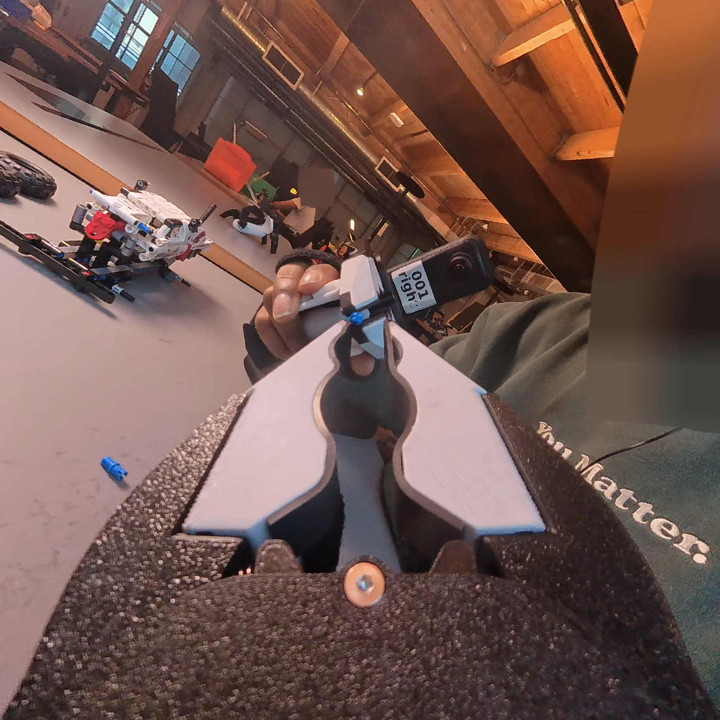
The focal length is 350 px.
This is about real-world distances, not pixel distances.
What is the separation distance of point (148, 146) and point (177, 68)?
5.390 meters

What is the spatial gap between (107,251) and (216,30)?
6.797m

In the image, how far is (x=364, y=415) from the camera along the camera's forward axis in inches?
16.98

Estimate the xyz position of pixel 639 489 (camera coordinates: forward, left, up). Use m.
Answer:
(0.216, -0.180, -0.083)

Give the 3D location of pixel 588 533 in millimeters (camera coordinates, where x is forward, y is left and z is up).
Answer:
(61, -42, -31)

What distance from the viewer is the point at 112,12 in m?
3.800

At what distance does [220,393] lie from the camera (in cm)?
32.7

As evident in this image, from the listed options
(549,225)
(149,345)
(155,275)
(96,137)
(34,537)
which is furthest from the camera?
(549,225)

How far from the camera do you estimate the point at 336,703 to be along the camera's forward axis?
0.135 ft

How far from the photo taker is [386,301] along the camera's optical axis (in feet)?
0.866

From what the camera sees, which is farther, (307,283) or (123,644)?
(307,283)

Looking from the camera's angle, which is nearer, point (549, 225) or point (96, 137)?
point (96, 137)

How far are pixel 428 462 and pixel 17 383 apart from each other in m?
0.244

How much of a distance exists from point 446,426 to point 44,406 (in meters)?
0.231

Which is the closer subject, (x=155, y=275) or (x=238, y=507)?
(x=238, y=507)

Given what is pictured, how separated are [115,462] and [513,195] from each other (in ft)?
16.318

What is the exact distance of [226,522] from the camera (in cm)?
6.5

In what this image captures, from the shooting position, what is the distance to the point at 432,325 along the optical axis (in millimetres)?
3942

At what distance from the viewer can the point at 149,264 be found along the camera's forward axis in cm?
41.2

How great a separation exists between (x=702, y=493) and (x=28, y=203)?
2.091 ft

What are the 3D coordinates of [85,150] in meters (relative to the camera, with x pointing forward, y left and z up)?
(0.606, 0.453, 0.348)

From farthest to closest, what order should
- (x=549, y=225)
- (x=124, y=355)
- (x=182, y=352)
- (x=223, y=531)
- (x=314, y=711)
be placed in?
(x=549, y=225), (x=182, y=352), (x=124, y=355), (x=223, y=531), (x=314, y=711)

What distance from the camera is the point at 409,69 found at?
3580 millimetres
